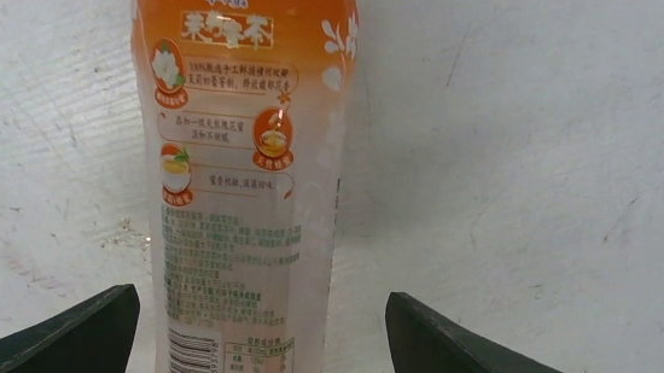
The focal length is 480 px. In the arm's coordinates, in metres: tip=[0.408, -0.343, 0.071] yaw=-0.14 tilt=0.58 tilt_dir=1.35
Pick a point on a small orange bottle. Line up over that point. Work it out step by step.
Small orange bottle: at (244, 34)
Spot straight below the gripper: (259, 300)
Error right in the picture ≈ -0.004 m
Error up in the picture ≈ 0.075 m
Picture right, in the arm's axes = (cos(yaw), sin(yaw)) = (cos(-0.14), sin(-0.14)) = (0.990, -0.140)
Picture up, in the arm's axes = (-sin(yaw), cos(yaw)) = (0.140, 0.990)
Move = error right × picture right + error up × picture up = -0.004 × (0.990, -0.140) + 0.075 × (0.140, 0.990) = (0.007, 0.075) m
New position = tip + move = (0.408, -0.343) + (0.007, 0.075) = (0.415, -0.268) m
Length of the move = √(0.007² + 0.075²) = 0.075 m
Lined up before the move (within 0.02 m)? 0.075 ≥ 0.02, so no
